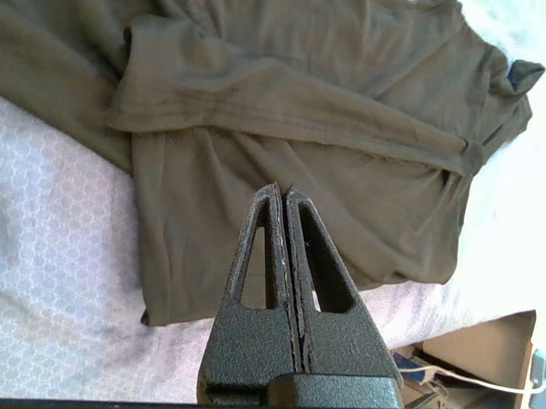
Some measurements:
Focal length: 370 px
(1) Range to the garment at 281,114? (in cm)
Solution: 28.9 cm.
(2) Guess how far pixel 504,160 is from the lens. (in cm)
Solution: 62.6 cm.
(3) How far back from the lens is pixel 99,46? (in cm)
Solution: 20.7 cm.
